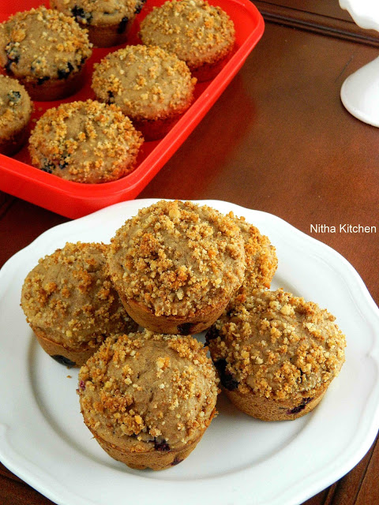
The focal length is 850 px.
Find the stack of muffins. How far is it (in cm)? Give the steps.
Location: (173, 307)
Edges: (21, 304), (343, 357)
Apparent size = sqrt((343 - 21)**2 + (357 - 304)**2) = 326 px
True size ~ 16.5 cm
Distance = focal length * true size / apparent size = 850 * 16.5 / 326 = 43.0 cm
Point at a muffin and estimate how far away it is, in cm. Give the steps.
Location: (148, 398)
Edges: (99, 443), (202, 347)
Apparent size = sqrt((202 - 99)**2 + (443 - 347)**2) = 141 px
True size ~ 6.9 cm
Distance = focal length * true size / apparent size = 850 * 6.9 / 141 = 41.6 cm
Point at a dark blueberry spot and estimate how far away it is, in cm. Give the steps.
Location: (226, 375)
Edges: (217, 360), (233, 390)
Apparent size = sqrt((233 - 217)**2 + (390 - 360)**2) = 34 px
True size ~ 1.8 cm
Distance = focal length * true size / apparent size = 850 * 1.8 / 34 = 45.0 cm
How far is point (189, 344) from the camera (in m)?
0.434
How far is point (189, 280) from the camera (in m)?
0.415
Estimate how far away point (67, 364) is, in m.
0.475
